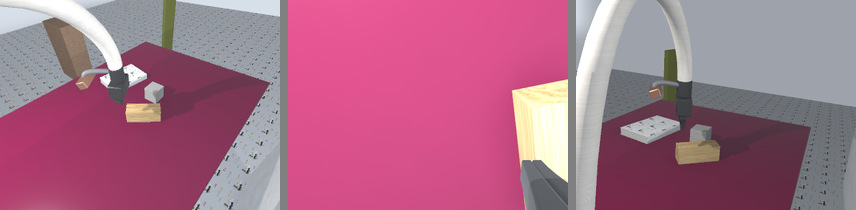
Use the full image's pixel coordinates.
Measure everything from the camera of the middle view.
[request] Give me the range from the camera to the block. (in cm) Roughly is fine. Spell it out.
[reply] twenty-two centimetres
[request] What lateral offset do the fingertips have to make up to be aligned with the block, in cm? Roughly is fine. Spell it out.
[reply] right five centimetres
